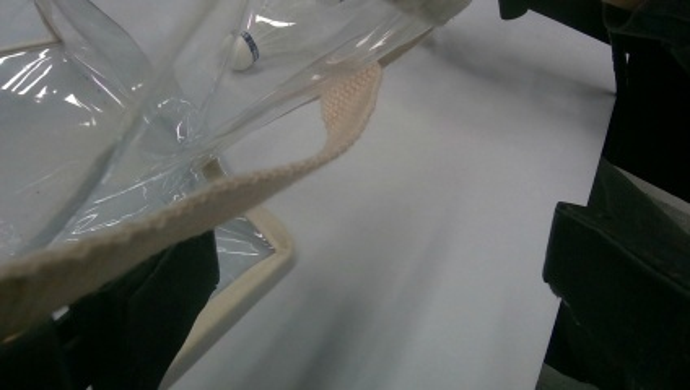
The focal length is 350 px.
> Let me know the depth of the spot at column 573, row 91. Measure in millimeters.
374 millimetres.
> Which has more distance from the camera: the spot at column 267, row 337 or the spot at column 280, row 233?
The spot at column 280, row 233.
> How big is the depth gap between the spot at column 519, row 73 and the spot at column 511, row 129 in millimeters?
71 millimetres.
